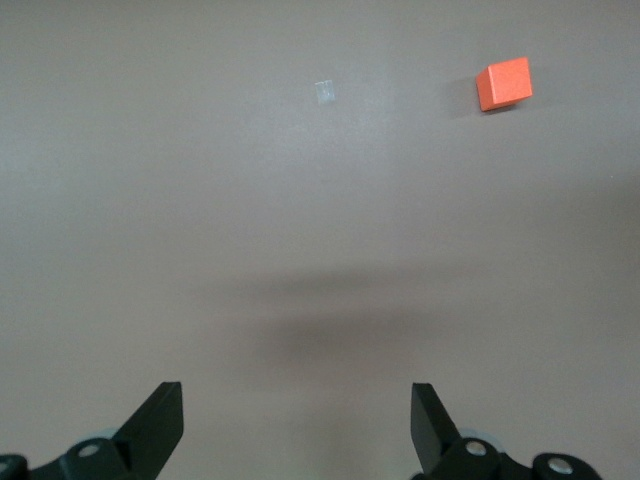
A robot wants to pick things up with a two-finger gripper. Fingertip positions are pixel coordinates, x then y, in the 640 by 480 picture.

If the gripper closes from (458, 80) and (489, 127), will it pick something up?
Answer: No

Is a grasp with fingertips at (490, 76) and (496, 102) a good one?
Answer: No

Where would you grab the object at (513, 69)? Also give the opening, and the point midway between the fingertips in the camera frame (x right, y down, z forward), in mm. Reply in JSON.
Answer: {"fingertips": [[489, 63], [508, 112]], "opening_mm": 71, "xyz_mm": [240, -213, 525]}

